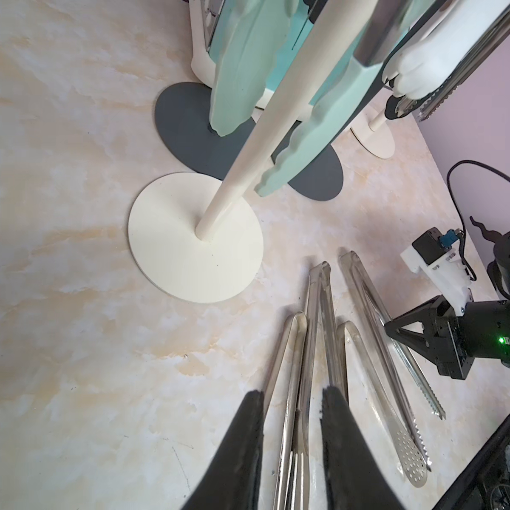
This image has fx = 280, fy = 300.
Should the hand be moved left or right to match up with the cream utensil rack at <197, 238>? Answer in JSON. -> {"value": "left"}
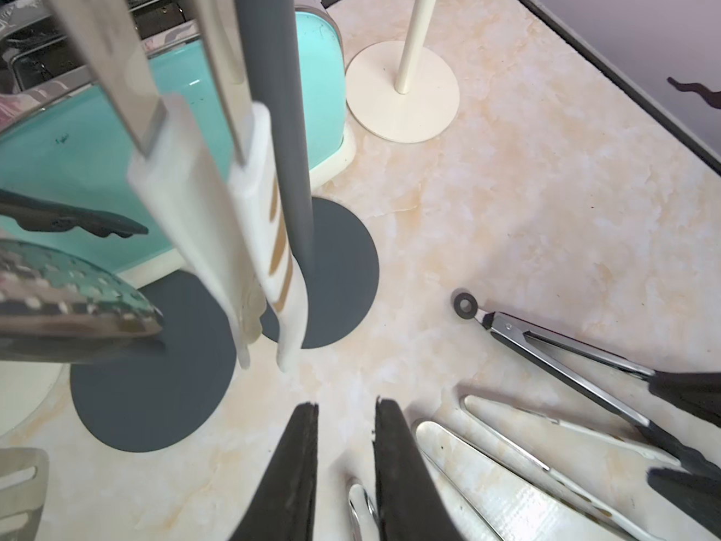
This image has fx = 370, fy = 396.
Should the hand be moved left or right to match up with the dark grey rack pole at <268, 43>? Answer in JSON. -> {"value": "left"}
